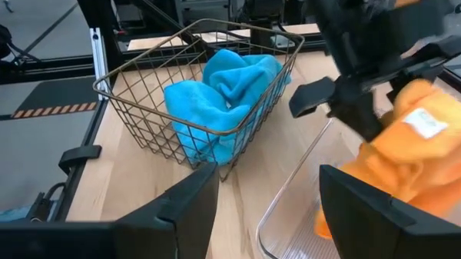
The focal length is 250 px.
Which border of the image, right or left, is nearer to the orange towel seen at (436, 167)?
Right

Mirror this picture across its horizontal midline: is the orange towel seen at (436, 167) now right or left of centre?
Right

